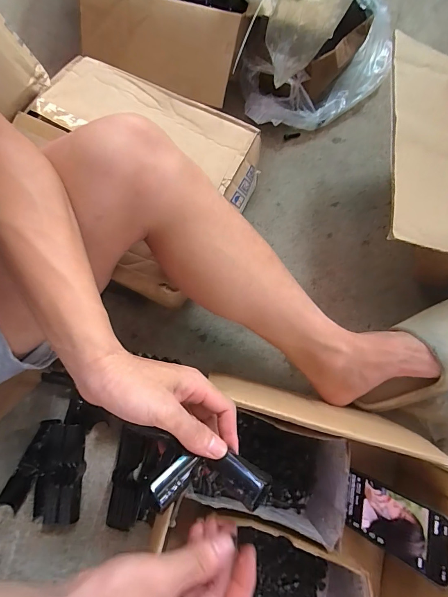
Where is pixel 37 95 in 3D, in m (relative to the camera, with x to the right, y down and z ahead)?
(-0.275, -0.300, 0.453)

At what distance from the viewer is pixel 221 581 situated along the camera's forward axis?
26.9 centimetres

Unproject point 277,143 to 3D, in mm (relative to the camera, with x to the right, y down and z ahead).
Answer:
(100, -294, 598)

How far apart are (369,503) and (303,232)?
0.409 meters

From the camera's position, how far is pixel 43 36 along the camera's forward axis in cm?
64.8

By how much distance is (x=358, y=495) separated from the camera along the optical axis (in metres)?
0.476

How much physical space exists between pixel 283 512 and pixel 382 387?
0.740 feet

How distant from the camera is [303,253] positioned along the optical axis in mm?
563

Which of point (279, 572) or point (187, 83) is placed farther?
point (187, 83)

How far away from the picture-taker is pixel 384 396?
47.5 centimetres

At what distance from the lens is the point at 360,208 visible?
585mm

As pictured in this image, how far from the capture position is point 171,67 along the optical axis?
1.713 ft

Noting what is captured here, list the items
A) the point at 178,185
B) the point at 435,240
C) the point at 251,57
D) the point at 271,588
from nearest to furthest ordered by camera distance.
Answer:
1. the point at 178,185
2. the point at 435,240
3. the point at 271,588
4. the point at 251,57

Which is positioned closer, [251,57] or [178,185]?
[178,185]

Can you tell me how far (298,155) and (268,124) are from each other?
0.081 m

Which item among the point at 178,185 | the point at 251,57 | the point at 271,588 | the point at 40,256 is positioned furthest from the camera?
the point at 251,57

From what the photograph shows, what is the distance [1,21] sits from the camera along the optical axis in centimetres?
40.6

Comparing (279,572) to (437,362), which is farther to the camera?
(279,572)

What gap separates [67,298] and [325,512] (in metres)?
0.425

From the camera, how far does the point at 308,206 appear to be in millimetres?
580

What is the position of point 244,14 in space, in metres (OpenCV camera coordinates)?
(0.031, -0.439, 0.478)

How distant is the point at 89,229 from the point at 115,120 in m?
0.112

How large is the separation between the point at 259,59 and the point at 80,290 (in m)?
0.513
